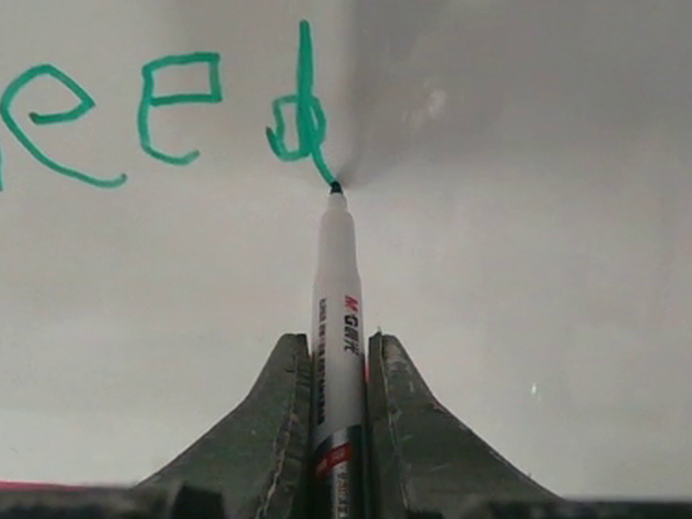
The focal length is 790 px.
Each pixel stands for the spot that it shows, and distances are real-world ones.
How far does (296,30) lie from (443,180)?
5.1cm

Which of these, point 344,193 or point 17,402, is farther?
point 17,402

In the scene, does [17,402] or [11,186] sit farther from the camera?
[17,402]

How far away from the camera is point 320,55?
170mm

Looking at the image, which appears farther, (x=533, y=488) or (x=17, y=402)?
(x=17, y=402)

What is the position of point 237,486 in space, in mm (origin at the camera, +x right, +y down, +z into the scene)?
(-11, 23, 78)

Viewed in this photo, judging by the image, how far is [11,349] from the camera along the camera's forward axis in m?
0.25

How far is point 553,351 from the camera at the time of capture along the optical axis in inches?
9.17

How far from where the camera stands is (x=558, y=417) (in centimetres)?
25.6

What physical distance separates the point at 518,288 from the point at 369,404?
12.0cm

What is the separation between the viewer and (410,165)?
0.620ft

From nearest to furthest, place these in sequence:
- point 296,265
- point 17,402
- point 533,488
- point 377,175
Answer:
point 533,488
point 377,175
point 296,265
point 17,402

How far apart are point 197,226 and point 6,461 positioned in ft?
0.51

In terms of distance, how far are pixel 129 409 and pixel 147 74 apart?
0.14m

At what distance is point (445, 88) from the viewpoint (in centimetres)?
17.3

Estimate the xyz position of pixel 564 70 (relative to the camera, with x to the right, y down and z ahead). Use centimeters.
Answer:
(4.7, -4.0, 16.8)

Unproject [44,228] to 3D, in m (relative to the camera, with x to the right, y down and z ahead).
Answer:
(-0.081, -0.008, 0.212)

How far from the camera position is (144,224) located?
20.9cm

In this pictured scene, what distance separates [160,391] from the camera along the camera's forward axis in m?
0.26

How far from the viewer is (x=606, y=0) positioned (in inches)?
6.16

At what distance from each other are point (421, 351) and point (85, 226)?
0.336ft

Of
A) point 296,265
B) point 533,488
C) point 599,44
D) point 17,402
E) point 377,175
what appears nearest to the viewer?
point 533,488

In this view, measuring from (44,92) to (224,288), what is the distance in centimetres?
7.2
